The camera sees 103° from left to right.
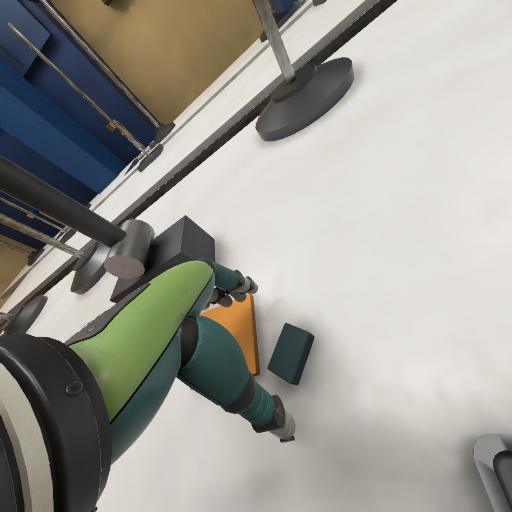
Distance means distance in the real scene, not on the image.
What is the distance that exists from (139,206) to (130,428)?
136.5 cm

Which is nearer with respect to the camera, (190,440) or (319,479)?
(319,479)

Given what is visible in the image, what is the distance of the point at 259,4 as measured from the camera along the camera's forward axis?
0.398 metres

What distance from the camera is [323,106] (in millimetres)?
437

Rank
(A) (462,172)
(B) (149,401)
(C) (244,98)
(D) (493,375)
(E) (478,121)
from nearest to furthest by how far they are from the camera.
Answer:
1. (B) (149,401)
2. (D) (493,375)
3. (A) (462,172)
4. (E) (478,121)
5. (C) (244,98)

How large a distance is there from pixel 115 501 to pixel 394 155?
1.839 ft

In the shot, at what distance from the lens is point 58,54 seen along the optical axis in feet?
6.540

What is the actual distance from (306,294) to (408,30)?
2.048ft

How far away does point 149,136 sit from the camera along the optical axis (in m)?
2.597

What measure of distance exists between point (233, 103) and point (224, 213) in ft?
3.164

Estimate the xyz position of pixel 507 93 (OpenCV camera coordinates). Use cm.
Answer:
(29.3, -18.9, 23.6)

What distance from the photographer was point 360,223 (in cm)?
25.4

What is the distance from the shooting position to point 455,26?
1.164ft

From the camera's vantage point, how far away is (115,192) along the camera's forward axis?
1.879 metres

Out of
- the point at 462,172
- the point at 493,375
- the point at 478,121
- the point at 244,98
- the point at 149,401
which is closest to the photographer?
the point at 149,401

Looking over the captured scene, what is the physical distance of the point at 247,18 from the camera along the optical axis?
238.7 cm

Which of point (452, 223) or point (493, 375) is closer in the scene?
point (493, 375)

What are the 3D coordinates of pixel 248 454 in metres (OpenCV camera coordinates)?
(-0.007, 0.187, 0.191)

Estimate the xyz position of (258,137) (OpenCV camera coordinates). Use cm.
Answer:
(0.7, -34.4, 59.1)

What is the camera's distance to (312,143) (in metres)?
0.413

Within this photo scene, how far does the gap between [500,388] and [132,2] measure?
3769 mm

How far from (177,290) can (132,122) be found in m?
3.228

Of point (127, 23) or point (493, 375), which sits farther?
point (127, 23)
